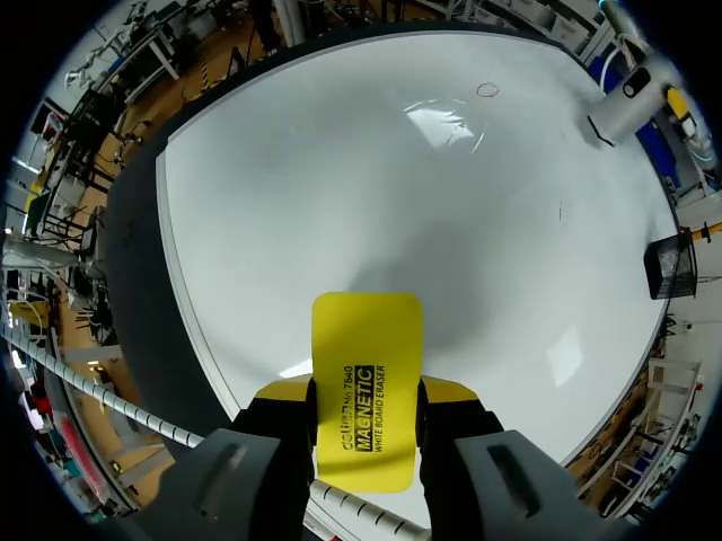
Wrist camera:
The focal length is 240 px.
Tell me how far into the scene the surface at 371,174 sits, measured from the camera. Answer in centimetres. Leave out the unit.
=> 17.0
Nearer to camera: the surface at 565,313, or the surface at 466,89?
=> surface at 565,313
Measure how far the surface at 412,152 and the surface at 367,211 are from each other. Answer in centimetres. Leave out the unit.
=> 6.5
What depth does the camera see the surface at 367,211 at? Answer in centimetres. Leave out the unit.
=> 16.7
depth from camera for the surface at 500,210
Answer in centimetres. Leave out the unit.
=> 16.5
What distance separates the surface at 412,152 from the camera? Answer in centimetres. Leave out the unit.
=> 17.2
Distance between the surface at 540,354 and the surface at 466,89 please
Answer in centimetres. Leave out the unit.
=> 27.2
